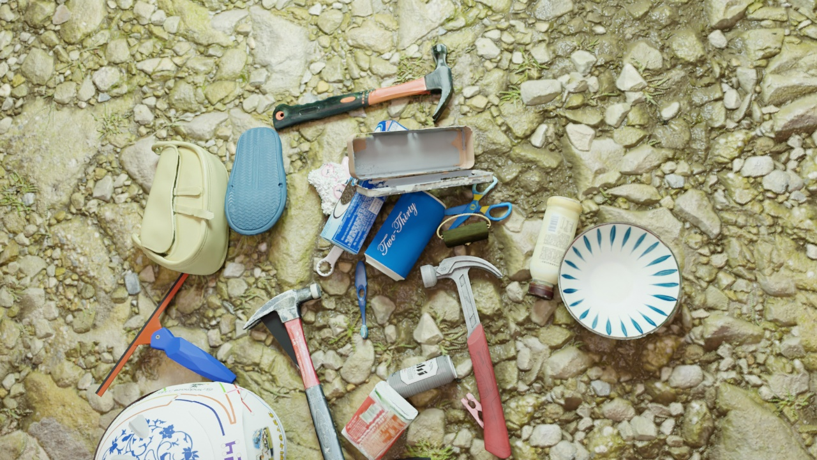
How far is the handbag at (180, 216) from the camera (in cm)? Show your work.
Edge pixels: (180, 141), (180, 272)
Physical span ≈ 23.0 cm
Span in the image = 272 - 141 = 131 px
Focal length ≈ 590 px
Distance = focal length * physical span / span in the image = 590 * 23.0 / 131 = 103.6 cm
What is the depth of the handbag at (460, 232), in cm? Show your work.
Edge pixels: (435, 233), (490, 223)
Physical span ≈ 8.6 cm
Span in the image = sqrt((490 - 435)^2 + (233 - 223)^2) = 56 px
Distance = focal length * physical span / span in the image = 590 * 8.6 / 56 = 90.6 cm
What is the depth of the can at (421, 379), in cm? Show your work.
Edge pixels: (389, 385), (452, 363)
Physical span ≈ 10.7 cm
Span in the image = sqrt((452 - 389)^2 + (385 - 363)^2) = 67 px
Distance = focal length * physical span / span in the image = 590 * 10.7 / 67 = 94.2 cm
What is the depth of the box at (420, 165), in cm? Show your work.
Edge pixels: (356, 188), (493, 174)
Physical span ≈ 21.8 cm
Span in the image = sqrt((493 - 356)^2 + (188 - 174)^2) = 138 px
Distance = focal length * physical span / span in the image = 590 * 21.8 / 138 = 93.2 cm
